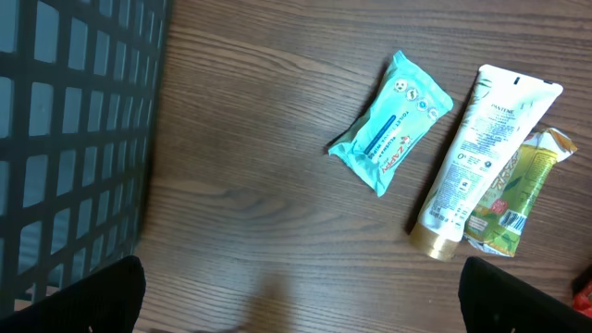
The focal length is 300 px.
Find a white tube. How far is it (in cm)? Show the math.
Position in the image: (512, 97)
Edge pixels: (412, 243), (524, 75)
Size in the image = sqrt((524 - 412)**2 + (243 - 75)**2) = 202 px
Physical size ~ 21.1 cm
Depth = focal length * physical size / size in the image = 300 * 21.1 / 202 = 31.3 cm
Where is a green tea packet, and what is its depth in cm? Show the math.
Position in the image: (496, 221)
Edge pixels: (483, 250), (554, 128)
Size in the image = sqrt((554 - 483)**2 + (250 - 128)**2) = 141 px
Physical size ~ 14.0 cm
Depth = focal length * physical size / size in the image = 300 * 14.0 / 141 = 29.8 cm
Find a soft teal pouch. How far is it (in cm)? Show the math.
Position in the image: (412, 103)
Edge pixels: (353, 169), (428, 75)
Size in the image = sqrt((428 - 353)**2 + (169 - 75)**2) = 120 px
Physical size ~ 12.3 cm
Depth = focal length * physical size / size in the image = 300 * 12.3 / 120 = 30.8 cm
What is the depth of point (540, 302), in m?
0.065
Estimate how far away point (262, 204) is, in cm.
35.2
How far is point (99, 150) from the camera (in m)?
0.208
